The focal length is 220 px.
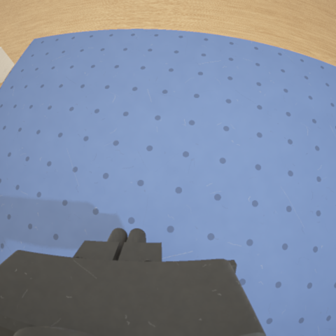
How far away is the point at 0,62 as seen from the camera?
1161 mm

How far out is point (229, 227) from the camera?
0.161m

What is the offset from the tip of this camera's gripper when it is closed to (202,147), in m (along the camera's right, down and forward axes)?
(0.057, -0.066, 0.042)

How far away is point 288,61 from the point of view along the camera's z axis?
0.716 ft

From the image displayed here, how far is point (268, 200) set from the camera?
0.544 feet

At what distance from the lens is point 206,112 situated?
19.8 centimetres

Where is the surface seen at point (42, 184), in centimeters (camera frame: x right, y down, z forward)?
(-12.1, 1.6, 18.4)

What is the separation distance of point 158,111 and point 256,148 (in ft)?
0.318

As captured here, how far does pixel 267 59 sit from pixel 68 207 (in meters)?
0.268

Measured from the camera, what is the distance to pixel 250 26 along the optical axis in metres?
1.244

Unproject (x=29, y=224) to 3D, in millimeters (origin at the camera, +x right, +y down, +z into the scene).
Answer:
(-131, 54, 171)

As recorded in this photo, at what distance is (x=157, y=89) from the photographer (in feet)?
0.692

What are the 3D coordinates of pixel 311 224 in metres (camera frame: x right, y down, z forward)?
(0.124, 0.049, 0.155)

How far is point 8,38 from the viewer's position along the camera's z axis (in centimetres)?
151.3

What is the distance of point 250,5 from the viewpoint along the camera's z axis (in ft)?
4.469

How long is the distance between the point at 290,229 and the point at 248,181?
0.055 m

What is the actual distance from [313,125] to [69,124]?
0.253 metres

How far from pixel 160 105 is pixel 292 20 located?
1891mm

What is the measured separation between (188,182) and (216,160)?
0.031 m

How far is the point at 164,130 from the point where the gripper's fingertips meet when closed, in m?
0.099
